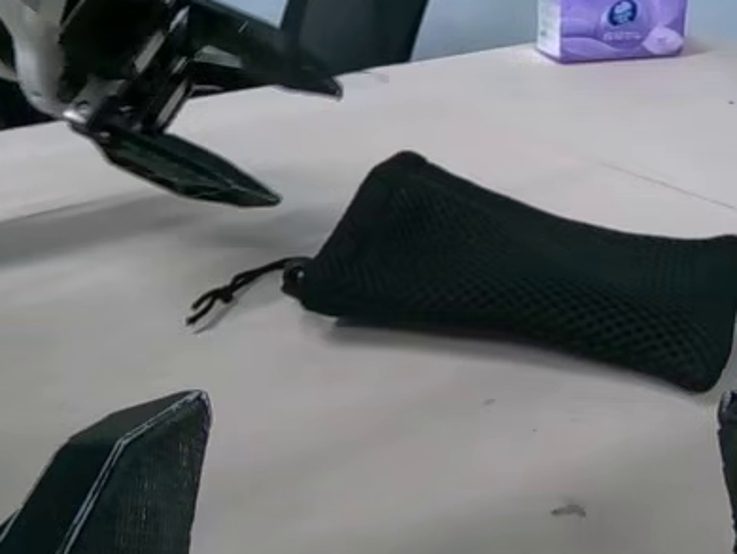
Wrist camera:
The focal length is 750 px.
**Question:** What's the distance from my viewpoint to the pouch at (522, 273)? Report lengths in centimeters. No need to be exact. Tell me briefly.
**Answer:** Maybe 27 centimetres.

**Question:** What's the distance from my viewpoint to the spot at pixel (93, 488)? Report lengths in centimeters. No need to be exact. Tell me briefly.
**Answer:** Maybe 7 centimetres.

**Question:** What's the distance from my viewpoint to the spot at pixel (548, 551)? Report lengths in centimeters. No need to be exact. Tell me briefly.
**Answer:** Maybe 17 centimetres.

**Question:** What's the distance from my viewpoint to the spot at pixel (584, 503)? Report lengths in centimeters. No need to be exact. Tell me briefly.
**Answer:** Maybe 19 centimetres.

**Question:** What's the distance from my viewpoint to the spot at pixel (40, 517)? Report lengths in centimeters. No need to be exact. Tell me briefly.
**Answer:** Maybe 7 centimetres.

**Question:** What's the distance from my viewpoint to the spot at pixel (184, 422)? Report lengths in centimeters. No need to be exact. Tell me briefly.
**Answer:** Maybe 9 centimetres.

